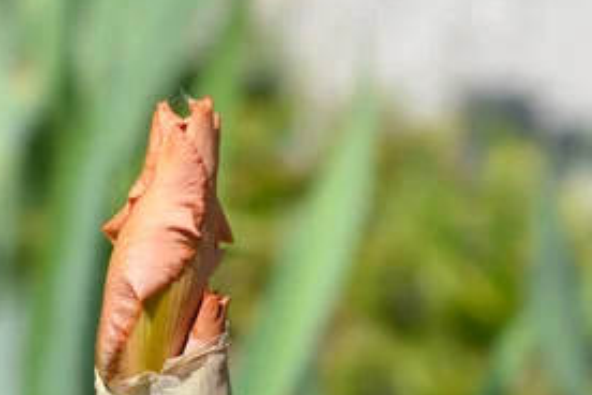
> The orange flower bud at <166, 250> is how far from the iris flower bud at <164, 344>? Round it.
The Euclidean distance from the iris flower bud at <164, 344> to the orange flower bud at <166, 250> measures 2 cm.
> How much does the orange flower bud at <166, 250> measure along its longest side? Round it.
The maximum extent of the orange flower bud at <166, 250> is roughly 6 cm.
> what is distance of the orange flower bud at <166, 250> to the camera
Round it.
The orange flower bud at <166, 250> sits 54 cm from the camera.
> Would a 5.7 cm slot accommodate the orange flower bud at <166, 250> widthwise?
yes
